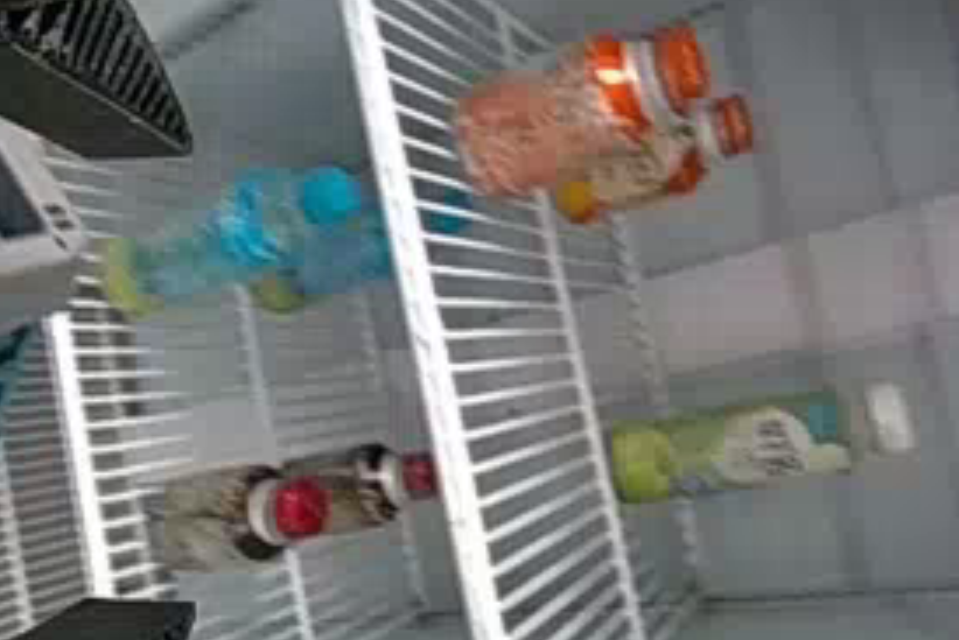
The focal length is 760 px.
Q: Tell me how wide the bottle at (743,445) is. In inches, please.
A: 1.9 in
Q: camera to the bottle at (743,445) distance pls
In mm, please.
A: 456 mm
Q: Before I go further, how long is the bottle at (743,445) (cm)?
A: 17.1 cm
